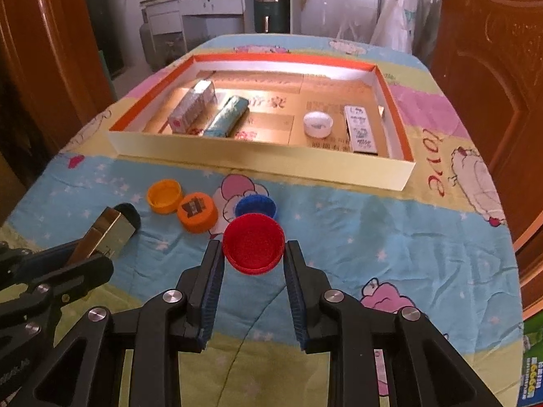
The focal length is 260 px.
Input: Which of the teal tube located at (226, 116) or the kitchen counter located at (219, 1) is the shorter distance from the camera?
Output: the teal tube
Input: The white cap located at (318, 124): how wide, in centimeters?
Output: 2.9cm
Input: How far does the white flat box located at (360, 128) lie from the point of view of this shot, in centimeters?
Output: 23.8cm
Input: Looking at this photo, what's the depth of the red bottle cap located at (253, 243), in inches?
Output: 4.8in
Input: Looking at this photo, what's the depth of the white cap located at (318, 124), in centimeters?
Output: 24.7cm
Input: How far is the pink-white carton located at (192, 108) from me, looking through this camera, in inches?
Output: 11.0in
